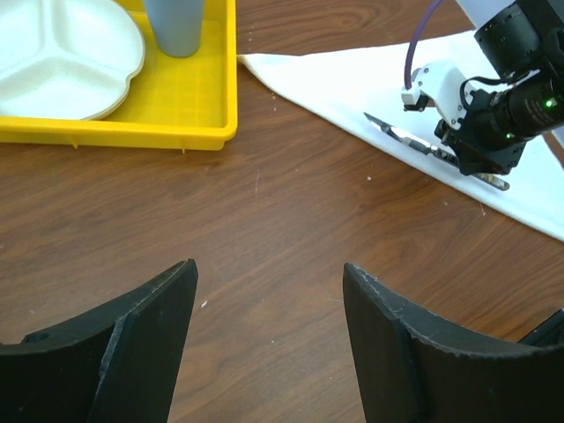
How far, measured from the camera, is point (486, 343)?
68mm

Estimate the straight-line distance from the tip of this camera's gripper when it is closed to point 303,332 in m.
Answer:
0.278

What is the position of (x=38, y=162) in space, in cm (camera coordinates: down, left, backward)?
(-6.1, 29.4, -40.0)

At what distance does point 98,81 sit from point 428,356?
18.69 inches

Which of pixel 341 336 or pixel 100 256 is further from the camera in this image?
pixel 341 336

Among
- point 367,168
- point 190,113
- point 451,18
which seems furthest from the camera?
point 451,18

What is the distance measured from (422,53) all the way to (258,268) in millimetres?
467

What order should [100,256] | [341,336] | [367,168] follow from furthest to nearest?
[367,168]
[341,336]
[100,256]

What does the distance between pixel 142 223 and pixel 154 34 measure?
0.847 ft

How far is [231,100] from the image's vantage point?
0.406 metres

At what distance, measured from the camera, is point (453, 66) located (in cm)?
38.9

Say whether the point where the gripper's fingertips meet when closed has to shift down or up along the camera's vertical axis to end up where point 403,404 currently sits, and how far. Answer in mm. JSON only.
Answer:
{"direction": "down", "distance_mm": 17}

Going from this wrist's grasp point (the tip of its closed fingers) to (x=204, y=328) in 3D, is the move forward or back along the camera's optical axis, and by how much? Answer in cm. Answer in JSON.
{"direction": "forward", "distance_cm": 23.2}

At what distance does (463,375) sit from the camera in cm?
5.1

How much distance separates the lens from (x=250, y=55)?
0.478m

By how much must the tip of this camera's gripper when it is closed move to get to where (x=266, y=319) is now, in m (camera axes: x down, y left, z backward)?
(0.097, 0.016, -0.249)

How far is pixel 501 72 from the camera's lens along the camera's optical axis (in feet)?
1.075

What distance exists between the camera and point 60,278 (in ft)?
1.204

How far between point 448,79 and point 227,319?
1.215 feet

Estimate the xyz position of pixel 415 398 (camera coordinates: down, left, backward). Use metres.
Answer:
(0.037, -0.025, -0.068)

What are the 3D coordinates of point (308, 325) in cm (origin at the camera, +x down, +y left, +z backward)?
(13.1, -2.5, -40.4)

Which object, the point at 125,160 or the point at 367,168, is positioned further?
the point at 367,168

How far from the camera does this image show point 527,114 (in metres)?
0.328

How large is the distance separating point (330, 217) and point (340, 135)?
0.420ft

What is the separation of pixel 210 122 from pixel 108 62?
143 millimetres

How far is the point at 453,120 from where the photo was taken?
0.397 metres

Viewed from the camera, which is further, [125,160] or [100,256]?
[125,160]
